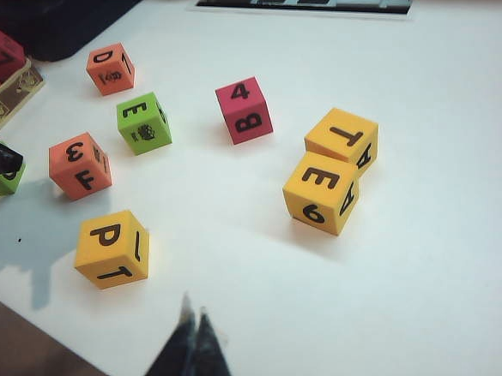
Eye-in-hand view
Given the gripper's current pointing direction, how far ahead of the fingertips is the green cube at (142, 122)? Around 364 millimetres.
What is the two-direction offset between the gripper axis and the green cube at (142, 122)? 106 millimetres to the left, then 116 millimetres down.
